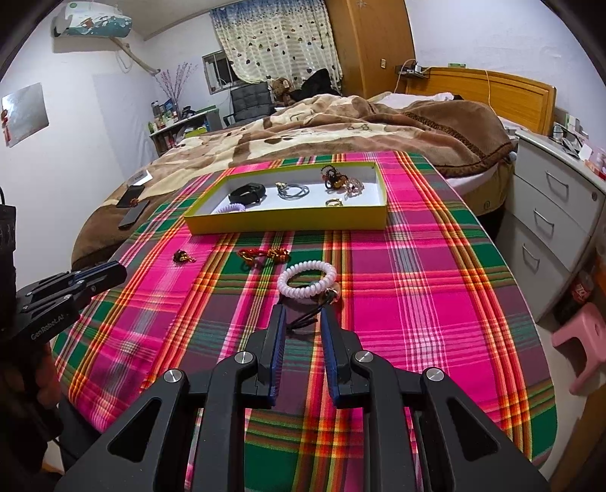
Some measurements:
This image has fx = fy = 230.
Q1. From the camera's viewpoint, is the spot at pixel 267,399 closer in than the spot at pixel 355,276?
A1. yes

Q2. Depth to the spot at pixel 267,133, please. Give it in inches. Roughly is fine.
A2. 41

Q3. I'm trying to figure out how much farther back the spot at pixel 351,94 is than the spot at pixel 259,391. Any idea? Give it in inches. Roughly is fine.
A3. 75

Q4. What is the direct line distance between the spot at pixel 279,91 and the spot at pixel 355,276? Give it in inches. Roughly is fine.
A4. 103

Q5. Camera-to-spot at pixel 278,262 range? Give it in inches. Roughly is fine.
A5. 10

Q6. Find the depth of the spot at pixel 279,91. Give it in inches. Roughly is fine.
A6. 83

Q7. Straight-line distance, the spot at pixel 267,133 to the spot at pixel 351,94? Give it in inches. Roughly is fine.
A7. 62

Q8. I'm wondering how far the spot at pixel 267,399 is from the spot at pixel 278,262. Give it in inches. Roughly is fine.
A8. 8

